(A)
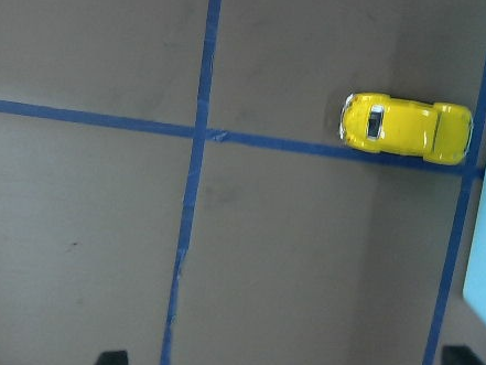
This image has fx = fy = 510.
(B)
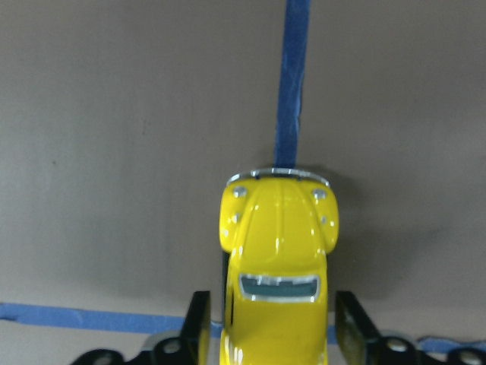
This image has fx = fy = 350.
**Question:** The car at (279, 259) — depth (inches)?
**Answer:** 5.2 inches

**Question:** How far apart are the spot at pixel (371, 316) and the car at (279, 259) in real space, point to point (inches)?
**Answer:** 2.6 inches

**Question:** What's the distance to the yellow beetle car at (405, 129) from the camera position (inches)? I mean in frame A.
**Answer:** 16.0 inches

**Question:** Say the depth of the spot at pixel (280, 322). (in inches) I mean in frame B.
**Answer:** 5.1 inches

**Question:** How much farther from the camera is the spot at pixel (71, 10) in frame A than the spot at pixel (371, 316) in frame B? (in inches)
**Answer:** 9.9 inches

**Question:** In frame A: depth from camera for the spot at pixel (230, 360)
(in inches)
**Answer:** 18.5 inches

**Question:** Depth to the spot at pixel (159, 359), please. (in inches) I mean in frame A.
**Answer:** 18.4 inches

